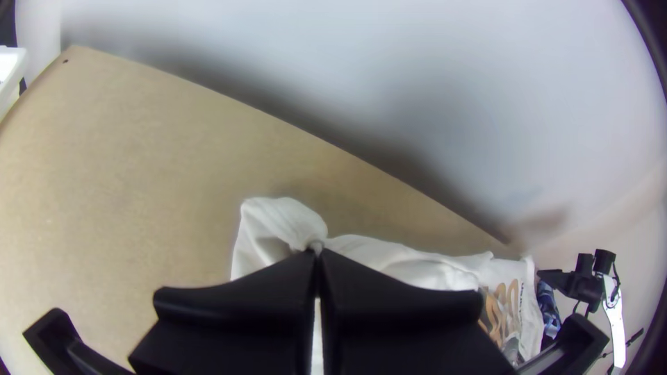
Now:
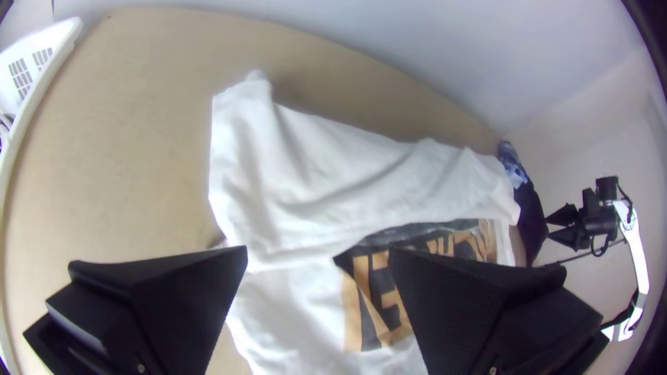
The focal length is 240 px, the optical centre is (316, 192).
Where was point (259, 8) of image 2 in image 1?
[305, 84]
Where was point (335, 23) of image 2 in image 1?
[403, 128]
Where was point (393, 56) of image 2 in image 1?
[456, 177]
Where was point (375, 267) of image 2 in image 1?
out of view
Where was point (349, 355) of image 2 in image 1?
out of view
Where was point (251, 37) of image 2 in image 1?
[290, 183]
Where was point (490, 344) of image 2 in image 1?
on the gripper
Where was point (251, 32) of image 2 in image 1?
[291, 166]
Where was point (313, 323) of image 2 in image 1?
out of view
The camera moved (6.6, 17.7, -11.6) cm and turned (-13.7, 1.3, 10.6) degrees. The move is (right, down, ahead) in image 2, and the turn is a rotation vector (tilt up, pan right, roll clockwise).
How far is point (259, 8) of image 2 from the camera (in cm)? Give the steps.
In image 1: (305, 84)
Lens distortion: too large to triangulate
Estimated depth ≈ 41.6 cm
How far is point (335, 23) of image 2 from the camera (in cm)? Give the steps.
In image 1: (403, 128)
Lens distortion: too large to triangulate
Estimated depth ≈ 46.8 cm
